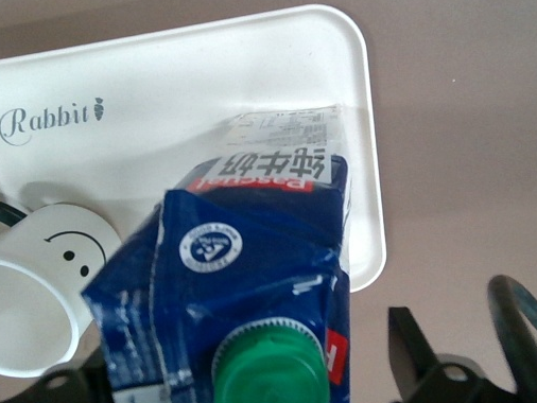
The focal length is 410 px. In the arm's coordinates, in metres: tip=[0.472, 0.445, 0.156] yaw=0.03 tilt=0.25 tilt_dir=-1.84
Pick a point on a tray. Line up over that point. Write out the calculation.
Tray: pixel (97, 126)
Spot straight below the gripper: (295, 173)
Error right in the picture: about -0.145 m
Error up in the picture: about 0.037 m
Picture right, in the arm's axes = (cos(yaw), sin(yaw)) = (cos(0.03), sin(0.03)) = (1.000, 0.030)
Picture up, in the arm's axes = (-sin(yaw), cos(yaw)) = (-0.030, 1.000)
Move = error right * picture right + error up * picture up = -0.145 * (1.000, 0.030) + 0.037 * (-0.030, 1.000) = (-0.146, 0.033) m
Target = tip + move = (0.472, 0.445) + (-0.146, 0.033) = (0.326, 0.478) m
Length of the move = sqrt((-0.146)^2 + 0.033^2) = 0.150 m
Lined up to begin with (within 0.02 m)? 0.150 >= 0.02, so no
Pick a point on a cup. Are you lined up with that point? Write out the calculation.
Cup: pixel (21, 312)
Spot straight below the gripper: (295, 173)
Error right in the picture: about -0.193 m
Error up in the picture: about -0.084 m
Picture right, in the arm's axes = (cos(yaw), sin(yaw)) = (cos(0.03), sin(0.03)) = (1.000, 0.030)
Picture up, in the arm's axes = (-sin(yaw), cos(yaw)) = (-0.030, 1.000)
Move = error right * picture right + error up * picture up = -0.193 * (1.000, 0.030) + (-0.084) * (-0.030, 1.000) = (-0.190, -0.090) m
Target = tip + move = (0.472, 0.445) + (-0.190, -0.090) = (0.282, 0.355) m
Length of the move = sqrt((-0.190)^2 + (-0.090)^2) = 0.210 m
Lined up (within 0.02 m)? 0.210 >= 0.02, so no
